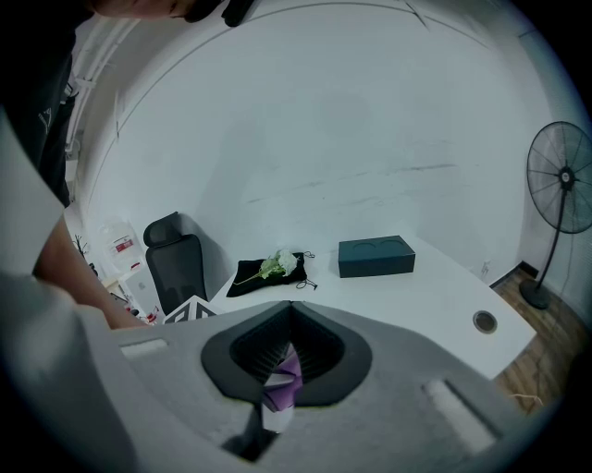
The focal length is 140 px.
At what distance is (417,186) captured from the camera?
0.469 m

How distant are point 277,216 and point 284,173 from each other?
187 mm

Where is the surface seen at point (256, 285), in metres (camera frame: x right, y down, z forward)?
(-0.137, 0.194, 0.502)

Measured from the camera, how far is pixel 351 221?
0.568 m

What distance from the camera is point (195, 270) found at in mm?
660

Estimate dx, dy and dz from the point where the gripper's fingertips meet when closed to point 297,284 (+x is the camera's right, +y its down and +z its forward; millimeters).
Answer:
(22, 125, 369)

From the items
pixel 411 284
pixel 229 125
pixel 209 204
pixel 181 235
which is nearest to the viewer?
pixel 411 284

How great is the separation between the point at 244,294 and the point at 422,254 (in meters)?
0.681

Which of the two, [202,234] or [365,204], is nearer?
[365,204]

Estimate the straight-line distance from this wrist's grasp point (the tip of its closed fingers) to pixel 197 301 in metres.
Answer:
0.106

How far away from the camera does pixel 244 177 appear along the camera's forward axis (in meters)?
0.572

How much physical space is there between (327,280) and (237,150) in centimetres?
64.2

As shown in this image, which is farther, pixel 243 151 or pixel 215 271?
pixel 215 271

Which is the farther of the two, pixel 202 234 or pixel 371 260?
pixel 202 234

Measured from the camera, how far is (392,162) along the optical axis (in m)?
0.461

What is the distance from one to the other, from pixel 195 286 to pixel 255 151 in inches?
30.56

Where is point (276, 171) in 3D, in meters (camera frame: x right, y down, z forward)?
(-0.070, -0.257, 0.546)

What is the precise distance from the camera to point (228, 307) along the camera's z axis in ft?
1.397

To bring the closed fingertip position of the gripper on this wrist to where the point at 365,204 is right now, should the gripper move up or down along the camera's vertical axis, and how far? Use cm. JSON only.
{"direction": "up", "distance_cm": 17.4}

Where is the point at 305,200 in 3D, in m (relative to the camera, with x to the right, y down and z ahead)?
(0.052, -0.140, 0.568)

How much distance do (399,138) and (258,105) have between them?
0.596 m

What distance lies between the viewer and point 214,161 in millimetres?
563

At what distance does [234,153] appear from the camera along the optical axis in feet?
1.774

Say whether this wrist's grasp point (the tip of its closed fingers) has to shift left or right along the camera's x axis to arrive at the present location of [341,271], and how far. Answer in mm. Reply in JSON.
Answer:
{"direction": "right", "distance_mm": 166}

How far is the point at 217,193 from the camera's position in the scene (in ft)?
2.012

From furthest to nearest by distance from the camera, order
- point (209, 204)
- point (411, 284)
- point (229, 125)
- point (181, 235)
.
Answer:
point (181, 235)
point (209, 204)
point (229, 125)
point (411, 284)

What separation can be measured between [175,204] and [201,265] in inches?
15.67
